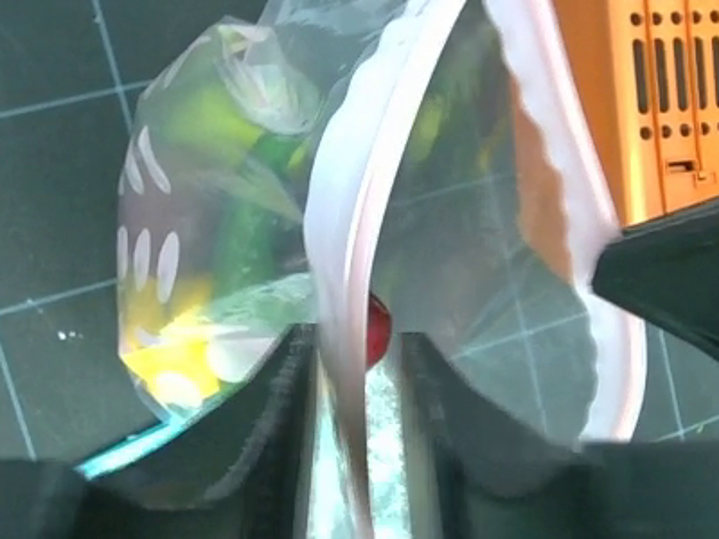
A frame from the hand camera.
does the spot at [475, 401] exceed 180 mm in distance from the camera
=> no
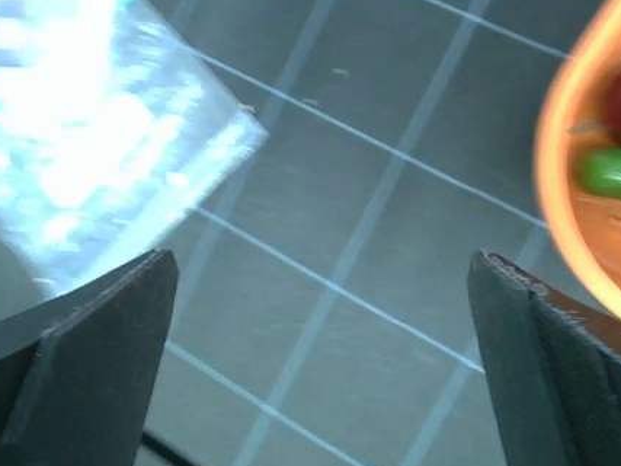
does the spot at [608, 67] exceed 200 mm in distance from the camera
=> yes
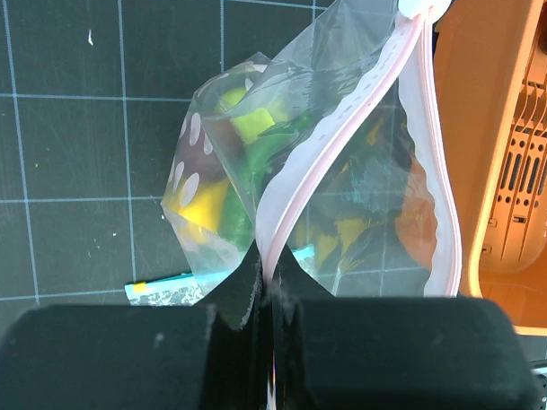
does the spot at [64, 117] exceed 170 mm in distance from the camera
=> yes
